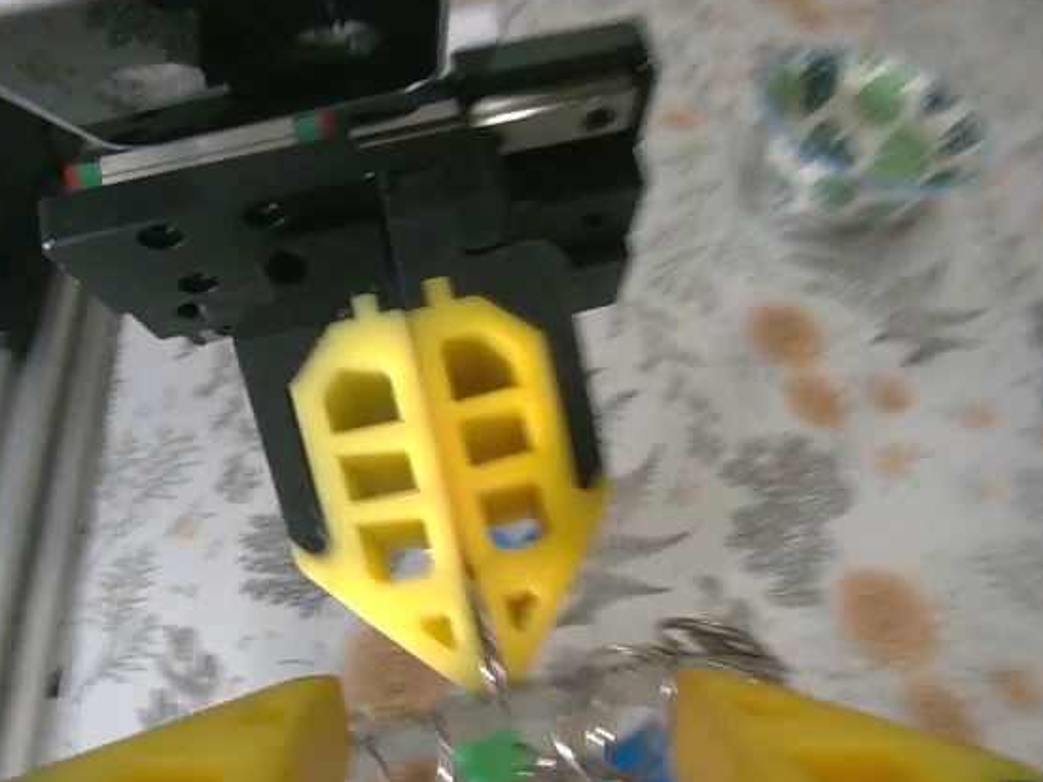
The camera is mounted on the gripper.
Suppose the image were accidentally flipped left-to-right. On which side of centre would the green-patterned bowl at (x=871, y=135) then be, left or right?
left
Suppose someone pokes the green-patterned bowl at (x=871, y=135) so it slides left in the picture; does it go away from the centre or toward the centre of the frame?
toward the centre
